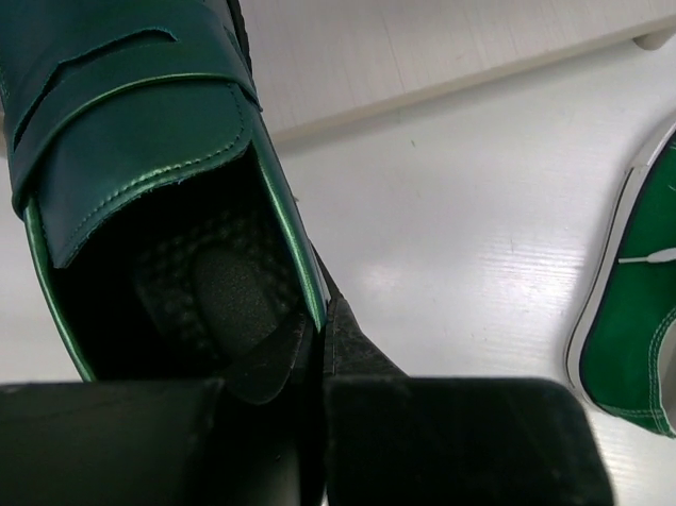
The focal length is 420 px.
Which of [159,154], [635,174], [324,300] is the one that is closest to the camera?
[159,154]

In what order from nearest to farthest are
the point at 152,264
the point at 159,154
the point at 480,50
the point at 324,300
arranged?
the point at 159,154
the point at 324,300
the point at 152,264
the point at 480,50

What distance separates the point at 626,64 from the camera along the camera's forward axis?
1.105 ft

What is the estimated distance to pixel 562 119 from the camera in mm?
338

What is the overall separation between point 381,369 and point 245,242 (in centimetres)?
9.5

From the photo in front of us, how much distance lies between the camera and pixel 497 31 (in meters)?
0.286

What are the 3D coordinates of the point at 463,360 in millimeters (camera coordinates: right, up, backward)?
(99, -85, -326)

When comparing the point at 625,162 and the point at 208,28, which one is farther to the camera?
the point at 625,162

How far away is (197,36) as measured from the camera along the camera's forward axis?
11.3cm

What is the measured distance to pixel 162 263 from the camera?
0.532ft

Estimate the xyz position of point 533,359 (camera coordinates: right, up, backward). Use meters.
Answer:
(0.152, -0.083, -0.320)

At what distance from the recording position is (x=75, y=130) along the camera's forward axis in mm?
106

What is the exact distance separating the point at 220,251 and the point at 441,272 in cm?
21.6

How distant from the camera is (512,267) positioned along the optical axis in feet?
1.082

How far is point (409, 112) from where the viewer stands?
1.163ft

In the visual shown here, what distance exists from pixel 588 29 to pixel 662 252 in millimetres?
157

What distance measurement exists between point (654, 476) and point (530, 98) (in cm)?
30.5

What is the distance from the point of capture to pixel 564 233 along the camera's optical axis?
32.8cm

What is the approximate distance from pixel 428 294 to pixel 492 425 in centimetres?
31.1

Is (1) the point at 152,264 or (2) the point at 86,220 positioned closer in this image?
(2) the point at 86,220

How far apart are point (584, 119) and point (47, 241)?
373 millimetres

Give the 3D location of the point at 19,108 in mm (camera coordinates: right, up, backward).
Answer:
(-88, 40, -115)

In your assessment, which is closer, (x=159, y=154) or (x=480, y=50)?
(x=159, y=154)
